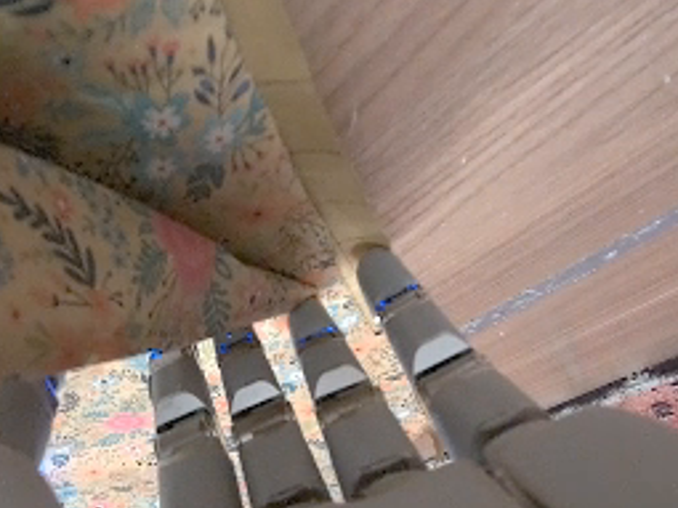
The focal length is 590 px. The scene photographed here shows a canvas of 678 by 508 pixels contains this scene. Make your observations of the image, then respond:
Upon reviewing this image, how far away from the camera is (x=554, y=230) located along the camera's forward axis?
0.19m

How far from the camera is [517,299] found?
0.21 meters

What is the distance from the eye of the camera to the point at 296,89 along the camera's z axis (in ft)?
0.37

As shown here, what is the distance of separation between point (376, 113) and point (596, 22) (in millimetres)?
41

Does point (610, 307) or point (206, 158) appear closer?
point (206, 158)

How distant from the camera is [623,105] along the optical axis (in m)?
0.15

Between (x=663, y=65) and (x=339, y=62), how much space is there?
0.241 ft

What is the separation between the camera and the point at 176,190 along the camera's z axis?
4.53 inches

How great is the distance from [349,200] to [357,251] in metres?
0.02

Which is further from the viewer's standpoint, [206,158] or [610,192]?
[610,192]

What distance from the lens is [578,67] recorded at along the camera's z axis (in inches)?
5.40

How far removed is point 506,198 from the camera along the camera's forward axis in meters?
0.17

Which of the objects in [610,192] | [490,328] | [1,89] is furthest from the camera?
[490,328]

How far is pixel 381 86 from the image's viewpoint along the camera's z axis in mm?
120

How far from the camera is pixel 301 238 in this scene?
5.55 inches

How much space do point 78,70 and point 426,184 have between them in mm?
84

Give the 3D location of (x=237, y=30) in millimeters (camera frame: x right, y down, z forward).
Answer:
(-17, -32, 99)

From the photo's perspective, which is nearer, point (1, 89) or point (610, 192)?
point (1, 89)

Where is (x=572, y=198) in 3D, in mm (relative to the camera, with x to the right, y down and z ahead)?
(58, -11, 176)

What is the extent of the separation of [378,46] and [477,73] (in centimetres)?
2.3

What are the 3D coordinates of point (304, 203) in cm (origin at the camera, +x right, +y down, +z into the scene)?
(-0.9, -1.0, 13.5)

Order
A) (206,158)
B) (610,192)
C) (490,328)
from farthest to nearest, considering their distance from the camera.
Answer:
(490,328) > (610,192) > (206,158)

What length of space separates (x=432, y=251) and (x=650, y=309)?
13.0 cm
